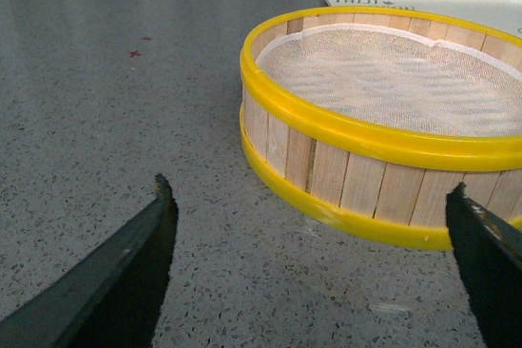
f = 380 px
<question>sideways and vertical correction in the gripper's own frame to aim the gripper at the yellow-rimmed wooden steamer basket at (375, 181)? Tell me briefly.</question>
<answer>Move 4 centimeters right and 4 centimeters down.</answer>
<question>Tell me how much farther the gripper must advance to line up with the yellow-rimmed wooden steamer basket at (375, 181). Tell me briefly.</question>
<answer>Approximately 7 centimeters.</answer>
